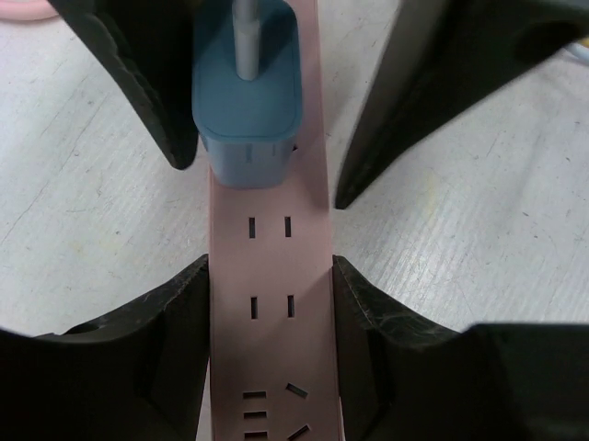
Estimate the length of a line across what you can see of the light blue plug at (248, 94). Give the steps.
Real span ≈ 2.8 cm
Endpoints: (192, 94), (301, 94)
Apparent span = 301 − 192 = 109 px
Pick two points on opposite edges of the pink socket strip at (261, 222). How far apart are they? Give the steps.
Real span ≈ 4.2 cm
Endpoints: (210, 225), (328, 219)
Apparent span = √((328 − 210)² + (225 − 219)²) = 118 px
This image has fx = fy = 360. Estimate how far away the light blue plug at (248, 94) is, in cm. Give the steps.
Distance = focal length × real span ÷ apparent span = 360 × 2.8 ÷ 109 = 9.2 cm
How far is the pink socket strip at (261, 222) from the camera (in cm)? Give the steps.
Distance = focal length × real span ÷ apparent span = 360 × 4.2 ÷ 118 = 12.8 cm
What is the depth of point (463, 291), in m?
0.155
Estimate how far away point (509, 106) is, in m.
0.170
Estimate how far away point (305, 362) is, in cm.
11.9
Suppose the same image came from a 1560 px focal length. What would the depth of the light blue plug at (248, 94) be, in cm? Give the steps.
Distance = focal length × real span ÷ apparent span = 1560 × 2.8 ÷ 109 = 40.1 cm
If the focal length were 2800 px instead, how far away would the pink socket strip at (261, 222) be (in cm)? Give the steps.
Distance = focal length × real span ÷ apparent span = 2800 × 4.2 ÷ 118 = 99.7 cm
